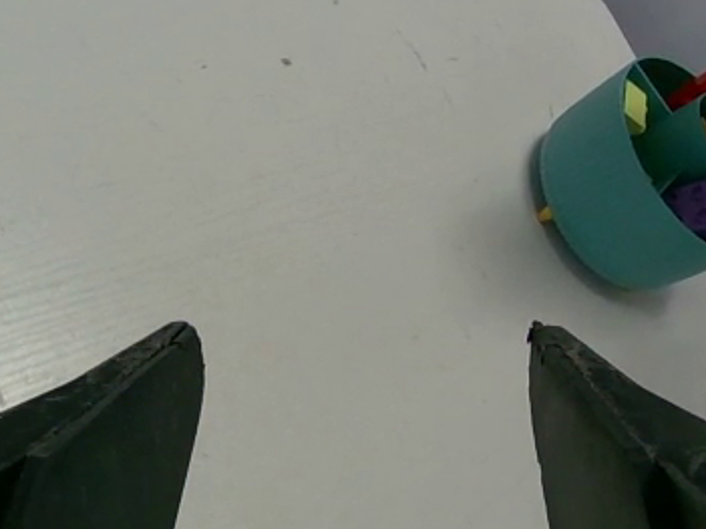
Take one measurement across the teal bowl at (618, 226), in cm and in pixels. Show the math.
Actual span ≈ 13.6 cm
Edges: (595, 88), (679, 280)
Span in pixels = √((679 - 595)² + (280 - 88)²) = 210 px
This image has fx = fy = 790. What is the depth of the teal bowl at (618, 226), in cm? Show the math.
Distance = focal length × actual span / span in pixels = 790 × 13.6 / 210 = 51.2 cm
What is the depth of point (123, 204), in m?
0.380
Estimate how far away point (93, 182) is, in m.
0.375
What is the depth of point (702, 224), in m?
0.487
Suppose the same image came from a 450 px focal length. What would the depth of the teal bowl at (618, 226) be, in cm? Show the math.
Distance = focal length × actual span / span in pixels = 450 × 13.6 / 210 = 29.1 cm
